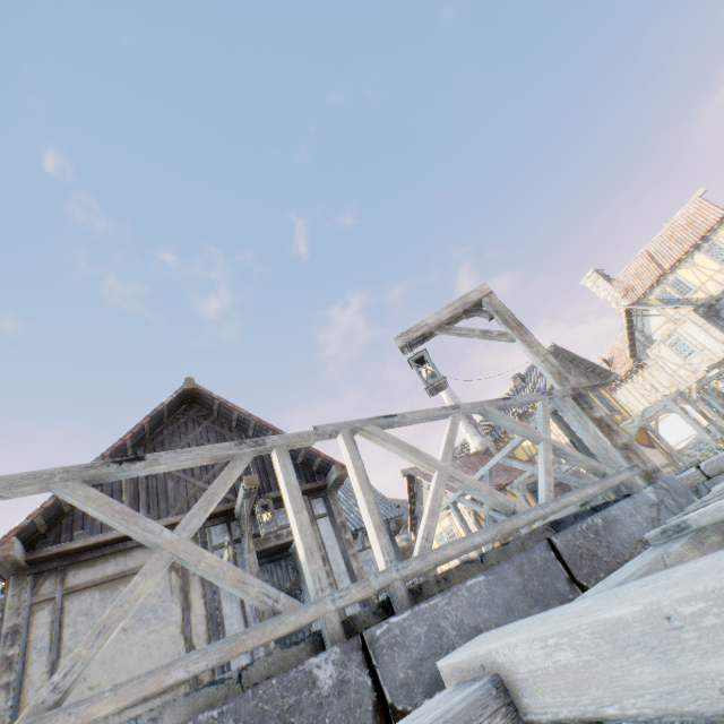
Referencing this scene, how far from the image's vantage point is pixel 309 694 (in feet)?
4.86

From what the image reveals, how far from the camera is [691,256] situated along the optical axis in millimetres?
22391

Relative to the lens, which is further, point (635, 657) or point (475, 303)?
point (475, 303)

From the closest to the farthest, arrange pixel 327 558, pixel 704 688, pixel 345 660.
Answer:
1. pixel 704 688
2. pixel 345 660
3. pixel 327 558

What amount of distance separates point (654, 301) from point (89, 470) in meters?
31.0

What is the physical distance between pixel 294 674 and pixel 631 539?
2.56m

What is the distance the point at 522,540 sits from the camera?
253 centimetres

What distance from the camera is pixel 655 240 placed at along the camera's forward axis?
83.8 ft

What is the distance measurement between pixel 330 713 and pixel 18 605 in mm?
7141

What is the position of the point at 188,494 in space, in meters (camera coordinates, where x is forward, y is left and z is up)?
(7.38, 3.54, -2.71)

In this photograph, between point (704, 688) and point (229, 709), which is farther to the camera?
point (229, 709)

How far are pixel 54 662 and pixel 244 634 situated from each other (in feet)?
21.1

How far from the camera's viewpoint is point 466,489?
2.63 m

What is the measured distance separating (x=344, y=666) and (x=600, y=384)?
25.1 m

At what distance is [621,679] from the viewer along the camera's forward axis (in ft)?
2.65

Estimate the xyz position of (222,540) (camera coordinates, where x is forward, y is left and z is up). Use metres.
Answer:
(7.26, 2.80, -3.57)

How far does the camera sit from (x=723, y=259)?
21.2 meters

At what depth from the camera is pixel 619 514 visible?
2.81 meters

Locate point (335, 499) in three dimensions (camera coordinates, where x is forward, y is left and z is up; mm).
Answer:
(8664, 636, -3290)

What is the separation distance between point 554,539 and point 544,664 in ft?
5.62

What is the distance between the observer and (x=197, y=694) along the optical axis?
148cm

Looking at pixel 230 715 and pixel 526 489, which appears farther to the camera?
pixel 526 489

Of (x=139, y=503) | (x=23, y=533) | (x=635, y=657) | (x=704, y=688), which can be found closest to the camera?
(x=704, y=688)
